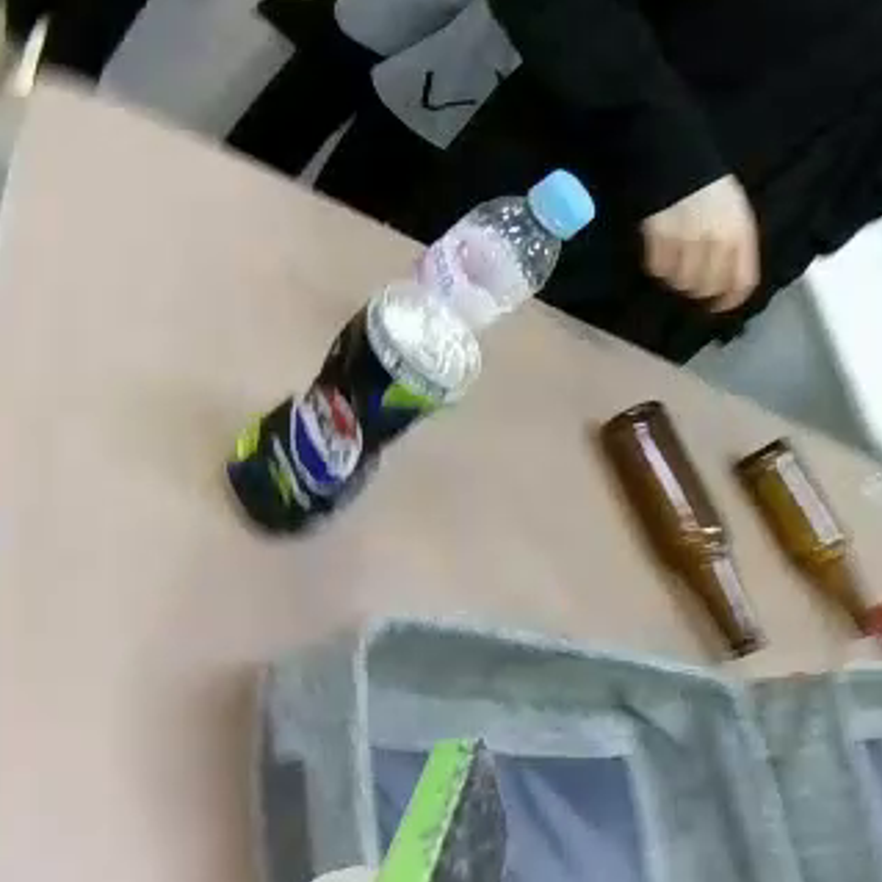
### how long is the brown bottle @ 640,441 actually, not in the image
Estimated 19.1 cm.

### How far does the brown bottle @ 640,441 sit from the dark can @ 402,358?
That's roughly 32.5 cm.

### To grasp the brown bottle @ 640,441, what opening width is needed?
Probably around 5.0 cm.

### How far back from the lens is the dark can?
Somewhere near 39.3 cm.

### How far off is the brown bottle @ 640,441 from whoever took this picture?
69.8 cm.

